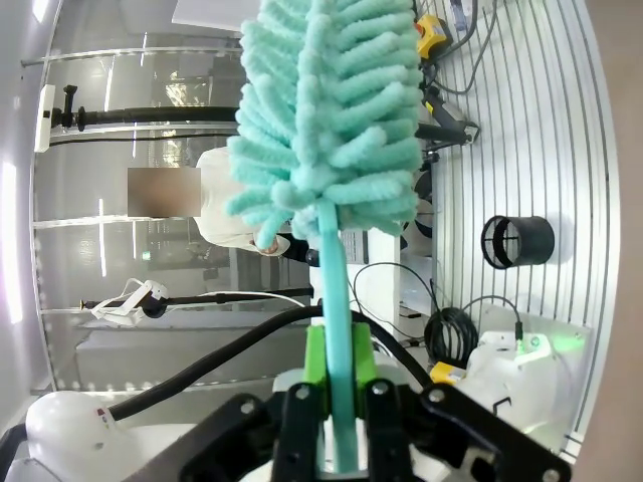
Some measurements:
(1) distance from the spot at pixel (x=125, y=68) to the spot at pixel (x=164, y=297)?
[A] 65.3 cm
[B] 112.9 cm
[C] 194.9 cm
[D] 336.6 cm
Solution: C
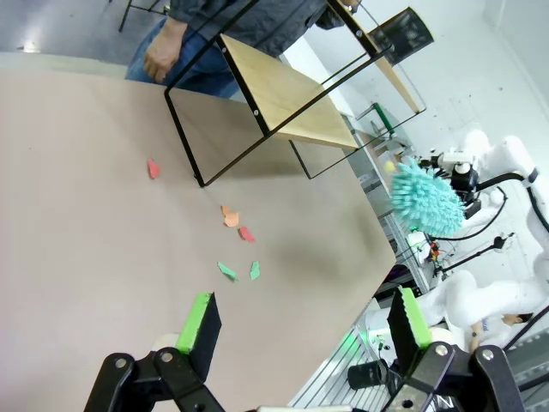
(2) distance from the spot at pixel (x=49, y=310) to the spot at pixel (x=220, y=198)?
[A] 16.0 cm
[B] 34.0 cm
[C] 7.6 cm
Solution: B
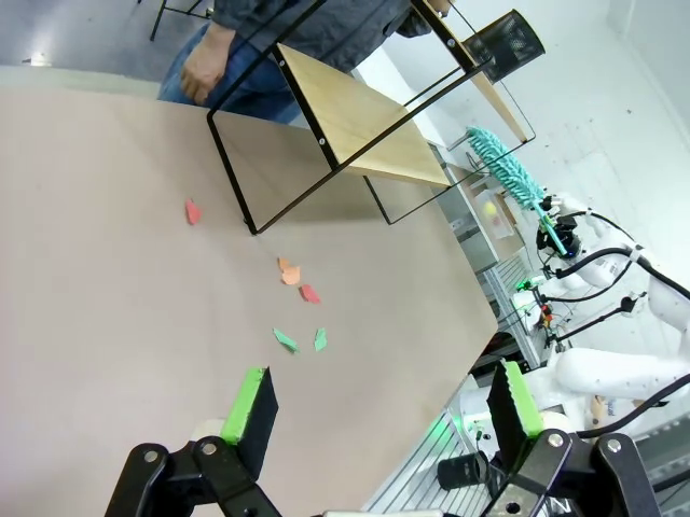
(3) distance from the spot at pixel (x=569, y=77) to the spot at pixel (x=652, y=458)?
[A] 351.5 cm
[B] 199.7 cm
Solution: A
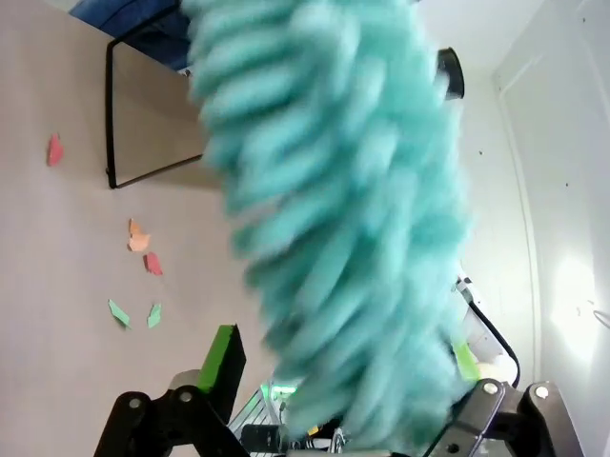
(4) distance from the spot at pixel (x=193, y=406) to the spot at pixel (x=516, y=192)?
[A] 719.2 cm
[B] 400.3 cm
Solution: B
